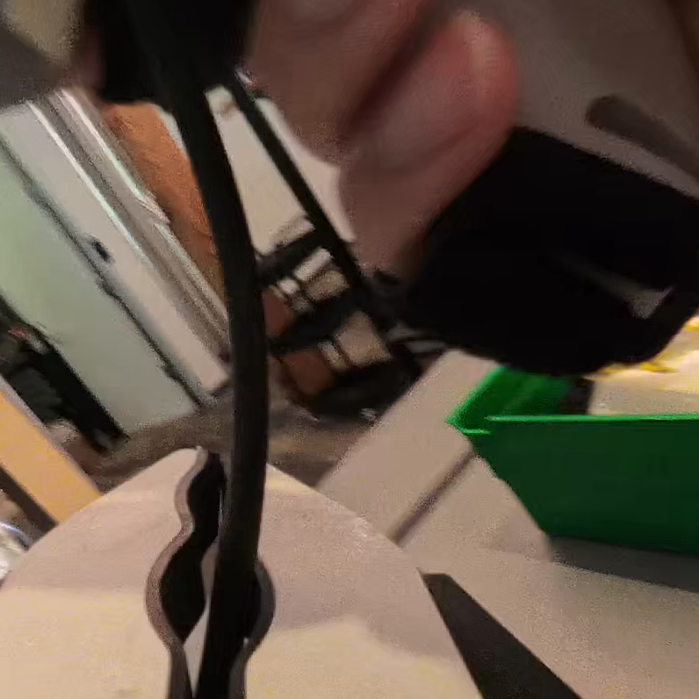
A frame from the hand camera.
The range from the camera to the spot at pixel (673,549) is 39.8 cm.
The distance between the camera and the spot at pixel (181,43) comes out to 8.9 cm.
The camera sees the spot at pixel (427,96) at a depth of 7.4 cm.
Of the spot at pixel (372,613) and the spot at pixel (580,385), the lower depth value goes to the spot at pixel (372,613).
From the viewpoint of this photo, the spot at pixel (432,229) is 8.4 cm away.
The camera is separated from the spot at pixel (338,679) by 7.4 cm.
